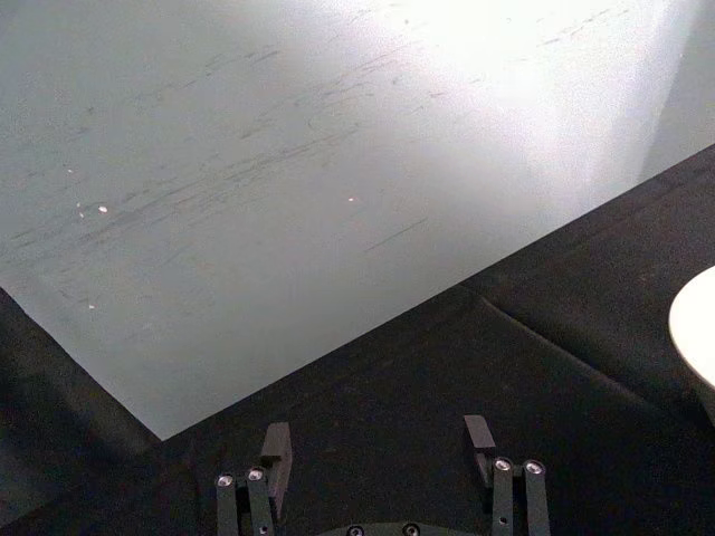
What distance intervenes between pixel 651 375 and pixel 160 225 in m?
0.59

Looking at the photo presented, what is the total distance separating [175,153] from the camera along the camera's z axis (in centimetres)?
59.6

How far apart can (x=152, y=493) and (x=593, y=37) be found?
2.959ft

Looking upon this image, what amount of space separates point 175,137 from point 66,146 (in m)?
0.13

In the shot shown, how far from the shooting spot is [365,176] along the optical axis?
69.2 centimetres

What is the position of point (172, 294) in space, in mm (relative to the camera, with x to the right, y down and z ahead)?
(-276, 49, 649)

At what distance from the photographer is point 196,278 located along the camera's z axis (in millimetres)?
653

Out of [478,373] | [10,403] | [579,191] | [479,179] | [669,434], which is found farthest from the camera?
[579,191]

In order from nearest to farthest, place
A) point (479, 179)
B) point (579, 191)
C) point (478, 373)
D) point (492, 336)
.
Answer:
point (478, 373)
point (492, 336)
point (479, 179)
point (579, 191)

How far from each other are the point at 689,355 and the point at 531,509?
0.12 metres

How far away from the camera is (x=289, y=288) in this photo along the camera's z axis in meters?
0.71

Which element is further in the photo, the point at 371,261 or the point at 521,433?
the point at 371,261

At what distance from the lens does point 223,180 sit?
2.054 feet

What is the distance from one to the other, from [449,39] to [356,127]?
0.20 meters

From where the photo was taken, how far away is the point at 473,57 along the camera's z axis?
0.69m

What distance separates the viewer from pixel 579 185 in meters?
0.84

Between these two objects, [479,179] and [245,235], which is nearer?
[245,235]

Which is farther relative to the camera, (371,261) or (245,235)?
(371,261)

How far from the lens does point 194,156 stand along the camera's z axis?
605 mm

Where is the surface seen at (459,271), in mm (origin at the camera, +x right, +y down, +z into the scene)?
(184, 19, 806)

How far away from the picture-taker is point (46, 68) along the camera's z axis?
0.53 metres

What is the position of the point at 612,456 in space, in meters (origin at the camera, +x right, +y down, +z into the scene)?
(0.143, 0.110, 0.246)

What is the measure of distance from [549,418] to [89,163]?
59.7 cm
